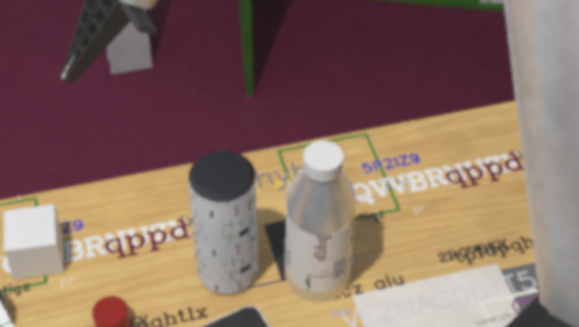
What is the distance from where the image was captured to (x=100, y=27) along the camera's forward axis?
90.9 centimetres

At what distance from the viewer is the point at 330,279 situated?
2.887 ft

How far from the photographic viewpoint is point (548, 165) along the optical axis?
54.7cm

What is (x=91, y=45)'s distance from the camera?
0.925 meters

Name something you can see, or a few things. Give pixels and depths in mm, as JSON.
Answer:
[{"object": "can", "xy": [224, 220], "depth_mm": 824}, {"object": "cylinder", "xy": [111, 317], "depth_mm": 865}, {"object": "block", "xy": [33, 241], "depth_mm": 886}]

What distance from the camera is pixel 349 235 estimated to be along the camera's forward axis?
853 mm

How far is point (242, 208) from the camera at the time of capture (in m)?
0.822
